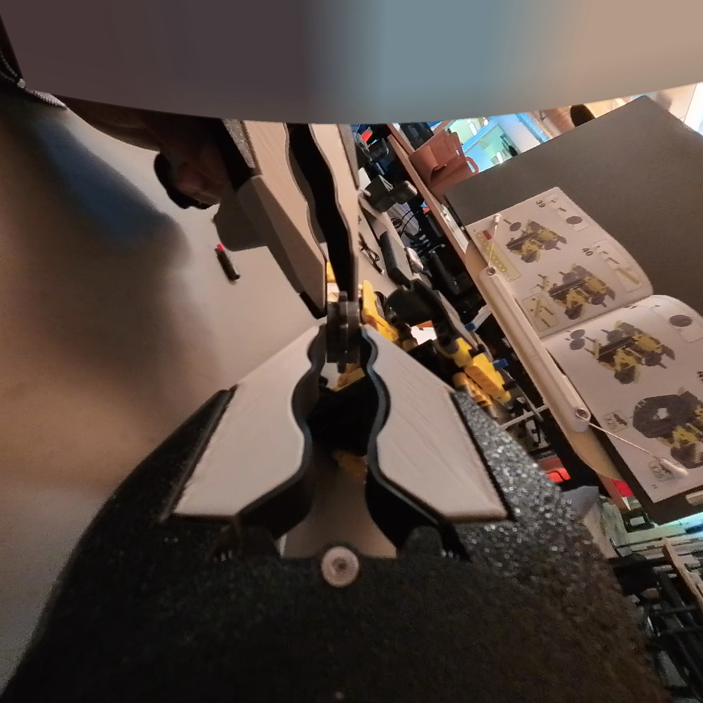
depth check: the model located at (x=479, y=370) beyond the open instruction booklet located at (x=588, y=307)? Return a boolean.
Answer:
False
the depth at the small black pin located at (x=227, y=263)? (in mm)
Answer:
249 mm
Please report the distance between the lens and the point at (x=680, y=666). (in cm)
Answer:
254.7 cm
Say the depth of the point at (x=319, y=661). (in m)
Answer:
0.041 m
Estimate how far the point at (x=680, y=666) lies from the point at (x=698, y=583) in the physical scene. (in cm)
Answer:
86.5 cm
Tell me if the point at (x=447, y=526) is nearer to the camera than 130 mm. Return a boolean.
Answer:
True
